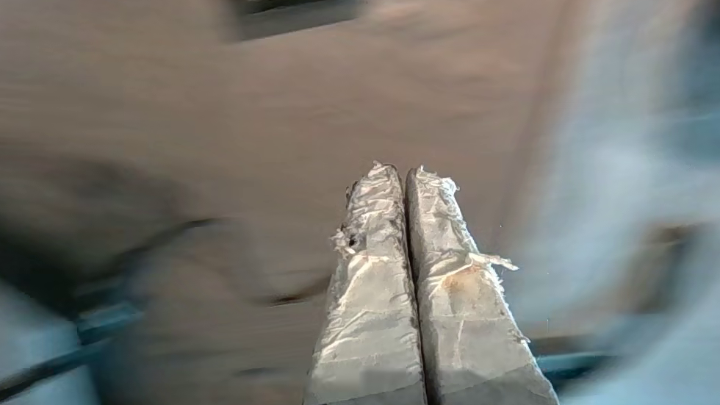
Of the surface at (x=139, y=239) and the surface at (x=598, y=87), the more distant from the viewpoint is the surface at (x=598, y=87).
The distance from the camera to the surface at (x=131, y=9) is 20.6 inches.
The distance between the lens and the surface at (x=34, y=87) is 20.3 inches.
The camera is separated from the surface at (x=347, y=18) by 23.4 inches.
Of the pair the surface at (x=491, y=135) and the surface at (x=78, y=200), the one farther out is the surface at (x=491, y=135).
